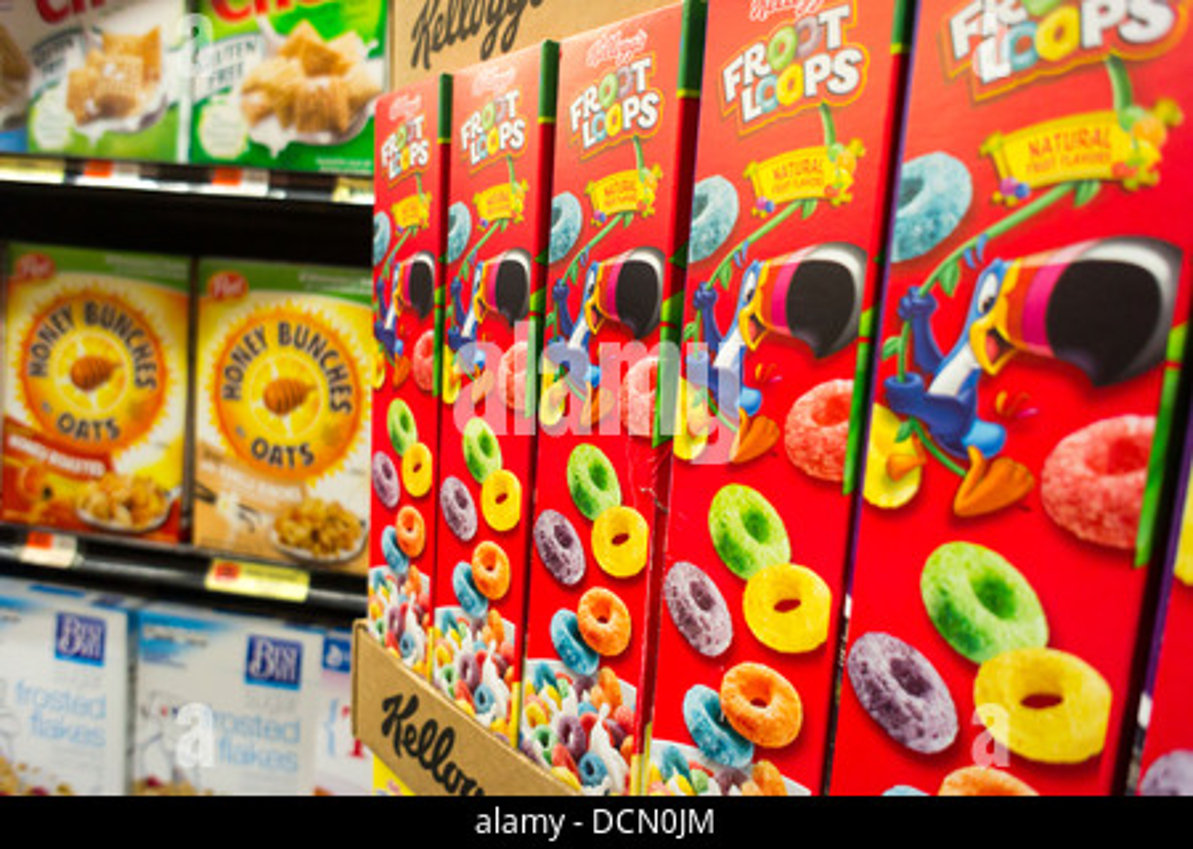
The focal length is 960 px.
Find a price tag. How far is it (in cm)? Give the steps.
Position in the image: (258, 579)
Opposite edges: (208, 574), (308, 587)
Size in the image = √((308 - 208)² + (587 - 574)²) = 101 px
Actual size ≈ 8.8 cm
Distance = focal length × actual size / size in the image = 960 × 8.8 / 101 = 83.6 cm
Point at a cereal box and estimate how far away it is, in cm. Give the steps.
Position in the image: (491, 378)
Opposite edges: (481, 722), (512, 54)
Size in the image = √((512 - 481)² + (722 - 54)²) = 669 px
Actual size ≈ 31.0 cm
Distance = focal length × actual size / size in the image = 960 × 31.0 / 669 = 44.5 cm
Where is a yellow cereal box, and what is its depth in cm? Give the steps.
Position in the image: (284, 412)
Opposite edges: (279, 266), (287, 561)
Size in the image = √((287 - 279)² + (561 - 266)²) = 295 px
Actual size ≈ 25.1 cm
Distance = focal length × actual size / size in the image = 960 × 25.1 / 295 = 81.7 cm
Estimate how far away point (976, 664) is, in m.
0.284
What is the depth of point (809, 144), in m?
0.313
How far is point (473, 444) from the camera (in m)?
0.453
